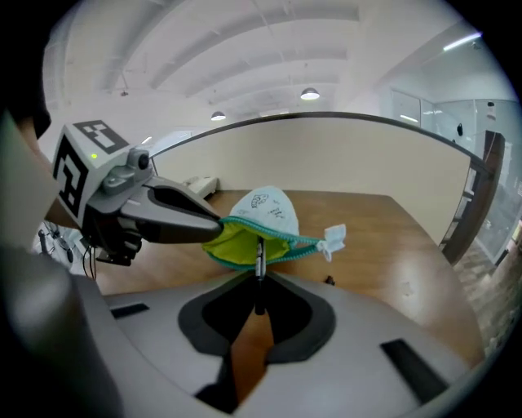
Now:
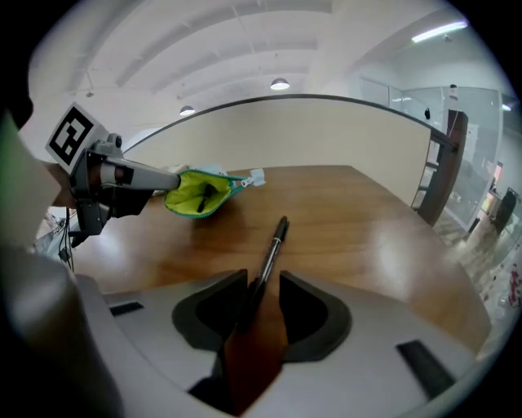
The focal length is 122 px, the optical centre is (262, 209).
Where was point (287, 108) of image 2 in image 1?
[326, 128]
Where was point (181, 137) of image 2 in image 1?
[211, 149]
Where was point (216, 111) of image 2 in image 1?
[249, 125]
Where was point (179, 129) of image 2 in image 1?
[210, 141]
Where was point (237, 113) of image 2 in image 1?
[272, 129]
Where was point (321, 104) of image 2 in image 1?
[363, 125]
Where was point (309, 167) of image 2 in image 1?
[345, 195]
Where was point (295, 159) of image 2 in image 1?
[330, 184]
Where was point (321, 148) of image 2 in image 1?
[359, 174]
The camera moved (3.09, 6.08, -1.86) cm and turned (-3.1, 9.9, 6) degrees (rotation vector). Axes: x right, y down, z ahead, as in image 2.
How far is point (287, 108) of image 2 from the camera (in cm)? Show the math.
Same point in image 1: (326, 128)
Lens distortion: too large to triangulate
Estimated depth ≈ 36.2 cm
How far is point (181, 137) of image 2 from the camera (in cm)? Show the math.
Same point in image 1: (211, 149)
Lens distortion: too large to triangulate
Estimated depth ≈ 44.1 cm
